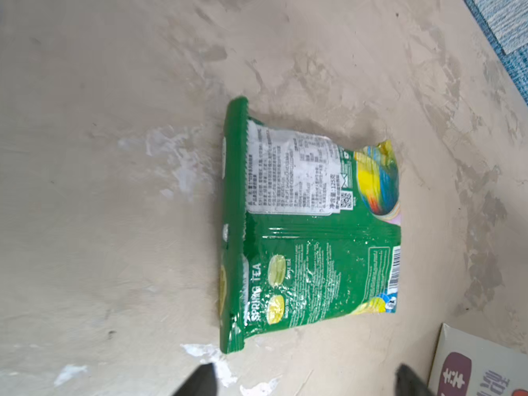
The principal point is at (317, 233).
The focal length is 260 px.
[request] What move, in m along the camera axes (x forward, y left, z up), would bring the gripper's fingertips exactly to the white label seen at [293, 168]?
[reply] (0.066, 0.005, 0.085)
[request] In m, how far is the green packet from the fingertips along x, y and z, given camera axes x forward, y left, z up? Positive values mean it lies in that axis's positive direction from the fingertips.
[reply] (0.071, -0.006, 0.066)
